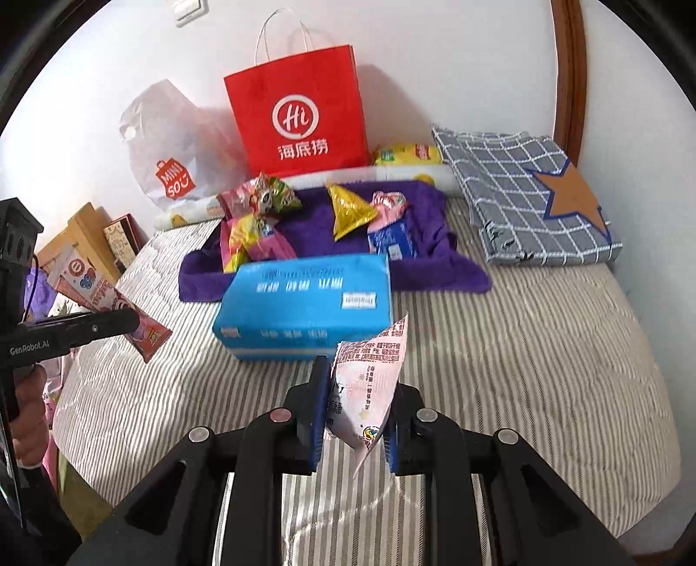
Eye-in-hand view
* **sensor-to-surface at <304, 265> distance (cm):** 24.3
* **3D dist the surface at <168, 200> to the surface at <308, 159> (cm):** 32.5
* **the surface at <449, 195> depth from viewpoint (cm):** 40.7
* **more remote of the surface at <245, 348> and the surface at <279, 149>:** surface at <279, 149>
